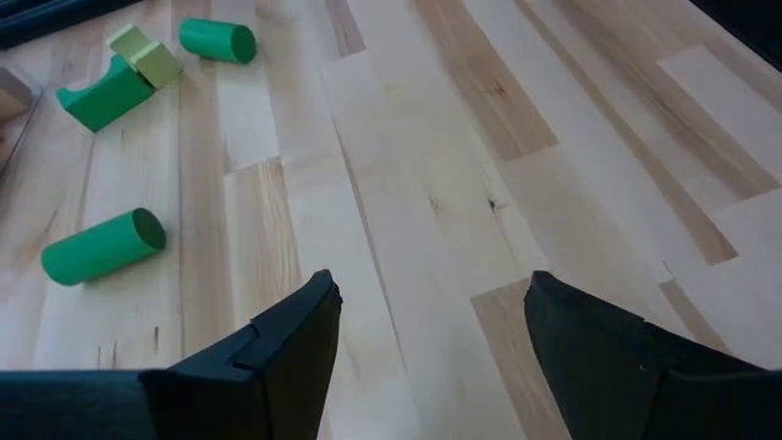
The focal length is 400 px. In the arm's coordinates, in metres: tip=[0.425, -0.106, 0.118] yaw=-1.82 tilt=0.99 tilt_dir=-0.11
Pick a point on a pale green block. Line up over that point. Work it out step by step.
Pale green block: at (155, 62)
Going straight down, the gripper lands at: (461, 384)
Gap right in the image: about -0.230 m
Gap up in the image: about 0.260 m
Image right, in the arm's axes = (cos(yaw), sin(yaw)) = (cos(-1.82), sin(-1.82)) = (-0.247, -0.969)
Image up, in the arm's axes = (-sin(yaw), cos(yaw)) = (0.969, -0.247)
Move = gap right * image right + gap up * image up = -0.230 * (-0.247, -0.969) + 0.260 * (0.969, -0.247) = (0.309, 0.159) m
Target = tip + move = (0.425, -0.106) + (0.309, 0.159) = (0.734, 0.053) m
Distance to move = sqrt(0.309^2 + 0.159^2) = 0.348 m
Lined up to begin with (within 0.02 m)? 0.348 >= 0.02, so no
